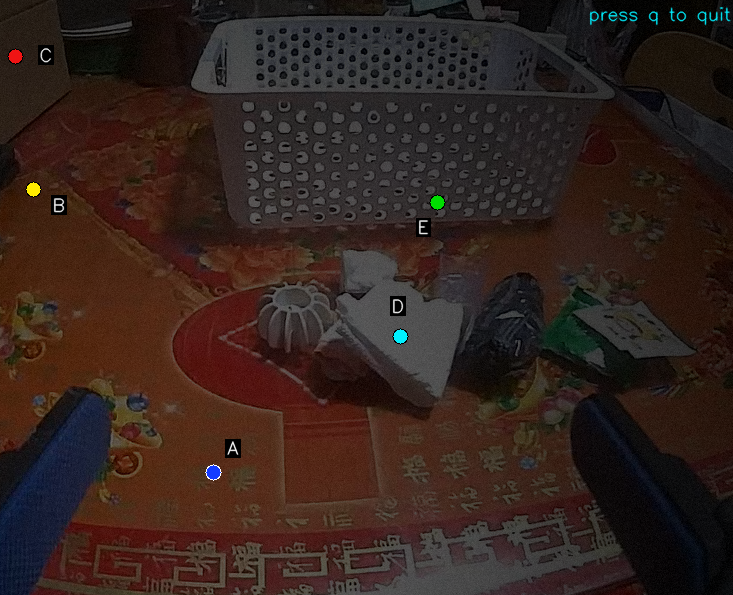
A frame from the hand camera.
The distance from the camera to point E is 39.8 cm.
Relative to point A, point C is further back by 21.3 cm.
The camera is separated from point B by 43.7 cm.
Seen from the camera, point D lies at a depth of 28.9 cm.
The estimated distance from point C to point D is 53.0 cm.
